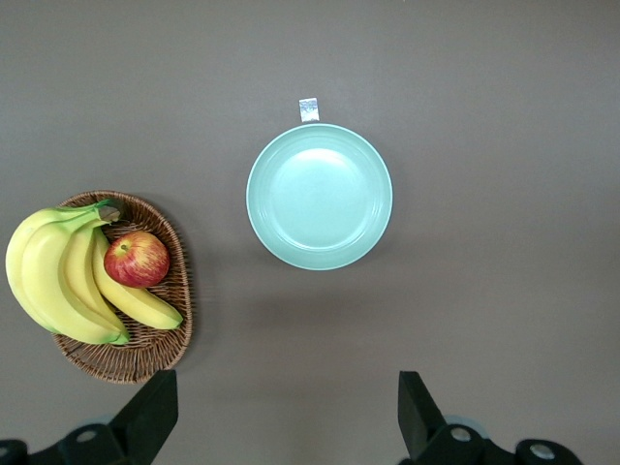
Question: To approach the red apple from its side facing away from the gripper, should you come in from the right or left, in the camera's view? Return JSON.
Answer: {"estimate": "left"}

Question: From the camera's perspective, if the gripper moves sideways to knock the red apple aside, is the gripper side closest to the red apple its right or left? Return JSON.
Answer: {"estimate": "left"}

